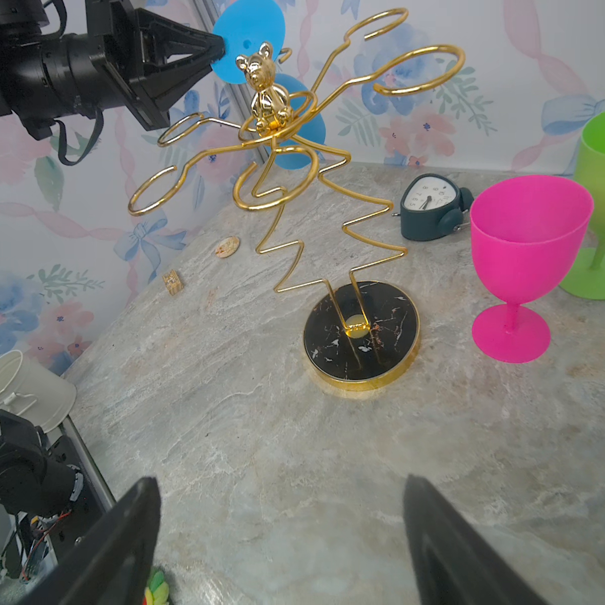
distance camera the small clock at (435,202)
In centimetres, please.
About 49.4 centimetres.
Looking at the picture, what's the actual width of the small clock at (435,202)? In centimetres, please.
Maybe 9.1 centimetres.
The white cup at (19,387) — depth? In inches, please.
Estimated at 21.1 inches.
